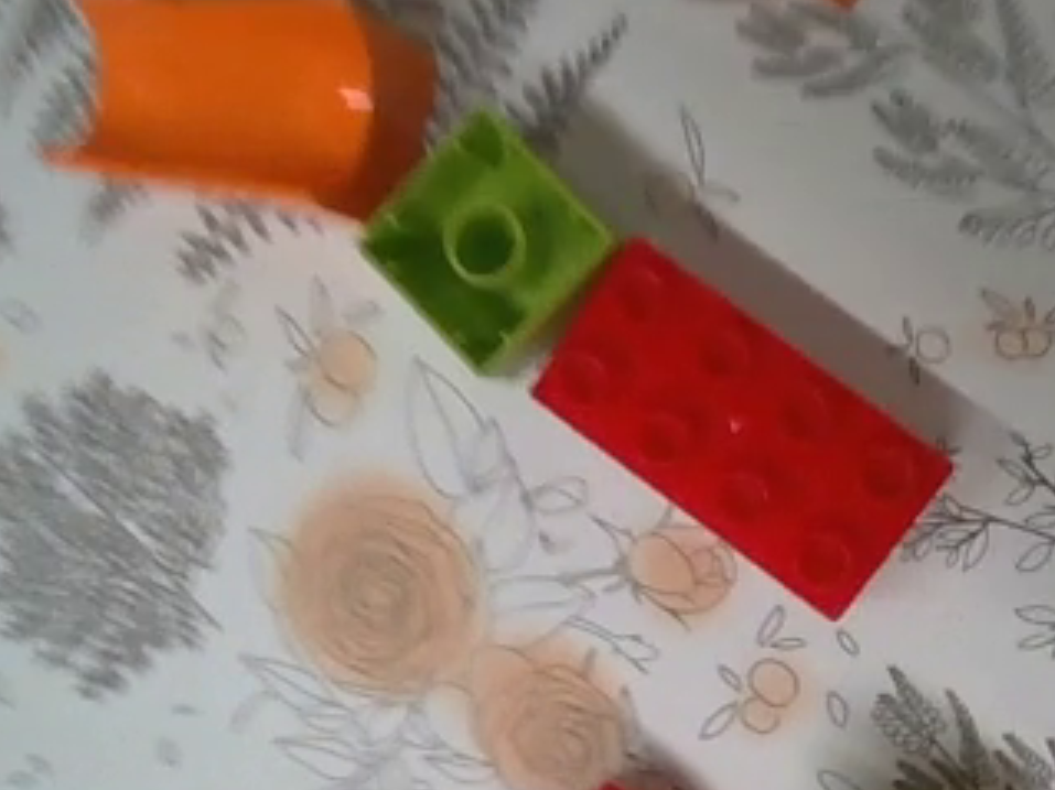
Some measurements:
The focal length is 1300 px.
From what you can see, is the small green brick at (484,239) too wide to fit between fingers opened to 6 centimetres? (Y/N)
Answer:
N
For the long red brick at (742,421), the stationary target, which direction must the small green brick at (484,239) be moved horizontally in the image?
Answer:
Right
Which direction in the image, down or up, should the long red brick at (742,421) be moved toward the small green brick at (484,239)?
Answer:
Up
